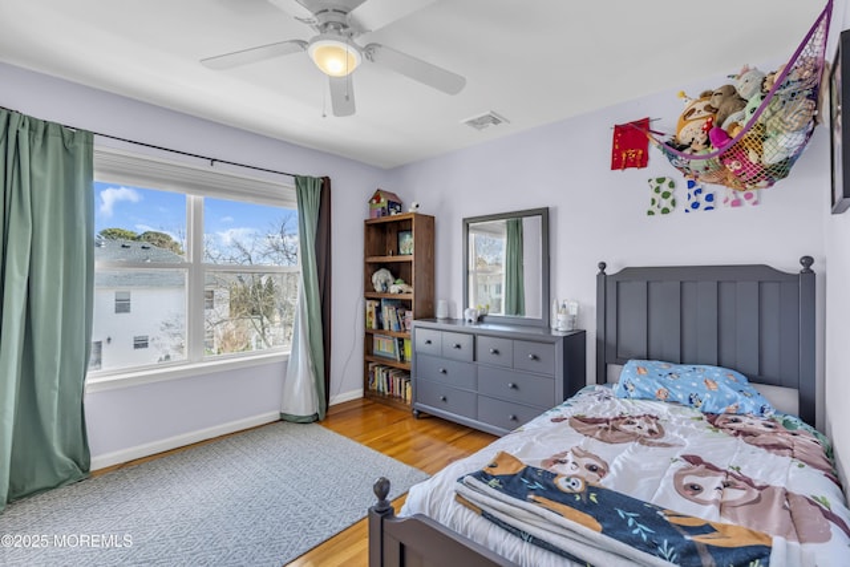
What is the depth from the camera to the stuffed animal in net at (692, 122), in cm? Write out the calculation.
Edge pixels: (705, 90), (698, 153)
Actual size parallel to the image plane ≈ 31.0 cm
Size in pixels = sqrt((705 - 698)^2 + (153 - 90)^2) = 63 px
Focal length ≈ 400 px
Depth = focal length * actual size / size in pixels = 400 * 31.0 / 63 = 196.8 cm
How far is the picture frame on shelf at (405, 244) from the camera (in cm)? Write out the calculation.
Edge pixels: (405, 230), (405, 255)
Actual size parallel to the image plane ≈ 24.7 cm
Size in pixels = 255 - 230 = 25 px
Depth = focal length * actual size / size in pixels = 400 * 24.7 / 25 = 395.2 cm
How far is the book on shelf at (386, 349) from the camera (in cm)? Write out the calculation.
Edge pixels: (372, 348), (400, 348)
Actual size parallel to the image plane ≈ 28.5 cm
Size in pixels = 400 - 372 = 28 px
Depth = focal length * actual size / size in pixels = 400 * 28.5 / 28 = 407.1 cm
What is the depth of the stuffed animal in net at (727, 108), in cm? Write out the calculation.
Edge pixels: (715, 123), (744, 100)
Actual size parallel to the image plane ≈ 17.1 cm
Size in pixels = sqrt((744 - 715)^2 + (123 - 100)^2) = 37 px
Depth = focal length * actual size / size in pixels = 400 * 17.1 / 37 = 184.9 cm
